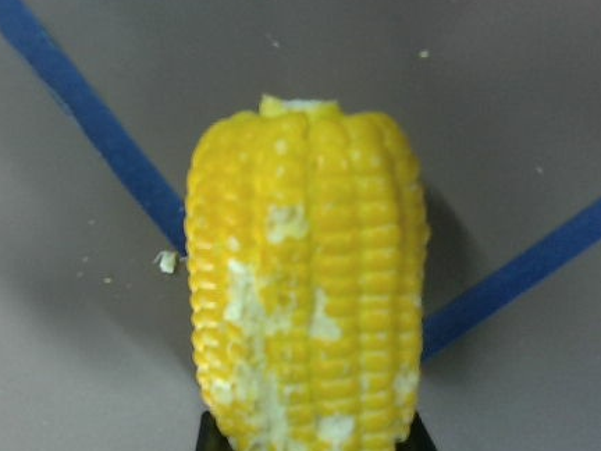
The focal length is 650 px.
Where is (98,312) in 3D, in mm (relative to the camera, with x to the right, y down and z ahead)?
(-53, 23, 166)

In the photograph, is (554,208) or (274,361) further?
(554,208)

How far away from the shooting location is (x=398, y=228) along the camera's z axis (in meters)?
0.120

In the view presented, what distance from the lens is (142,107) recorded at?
15.7cm

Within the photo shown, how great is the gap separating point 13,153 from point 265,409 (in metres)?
0.090

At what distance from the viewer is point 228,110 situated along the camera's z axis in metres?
0.159

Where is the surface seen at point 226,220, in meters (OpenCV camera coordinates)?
(-0.014, -0.001, 0.118)

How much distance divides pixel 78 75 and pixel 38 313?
62 millimetres

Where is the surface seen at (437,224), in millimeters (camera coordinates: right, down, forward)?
(35, 0, 168)

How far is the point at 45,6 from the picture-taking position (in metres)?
0.151

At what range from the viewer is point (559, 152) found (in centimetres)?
16.5

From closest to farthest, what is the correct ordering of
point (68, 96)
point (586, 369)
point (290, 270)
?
point (290, 270) → point (68, 96) → point (586, 369)

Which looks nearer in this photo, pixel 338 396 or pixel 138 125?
pixel 338 396

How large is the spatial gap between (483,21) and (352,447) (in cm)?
10.3

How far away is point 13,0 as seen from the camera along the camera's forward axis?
15.0 cm

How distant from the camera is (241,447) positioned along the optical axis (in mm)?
126

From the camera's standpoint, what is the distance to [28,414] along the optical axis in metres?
0.170

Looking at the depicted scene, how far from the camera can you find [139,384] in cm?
17.0

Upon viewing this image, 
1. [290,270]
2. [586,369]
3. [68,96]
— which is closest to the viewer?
[290,270]

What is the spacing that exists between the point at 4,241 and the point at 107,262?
27mm

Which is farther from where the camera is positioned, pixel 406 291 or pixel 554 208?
pixel 554 208

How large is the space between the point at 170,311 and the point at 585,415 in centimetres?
11.5

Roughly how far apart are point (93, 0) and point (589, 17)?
0.119 meters
